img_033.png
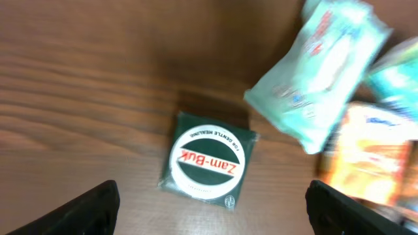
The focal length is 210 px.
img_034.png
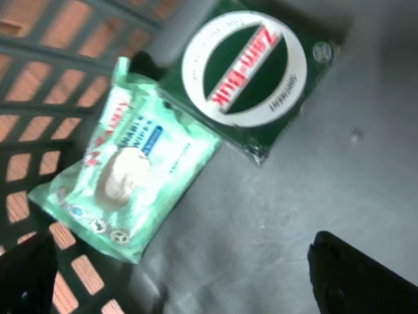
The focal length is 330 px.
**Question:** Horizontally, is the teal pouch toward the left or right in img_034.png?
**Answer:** left

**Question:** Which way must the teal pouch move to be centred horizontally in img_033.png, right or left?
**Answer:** left

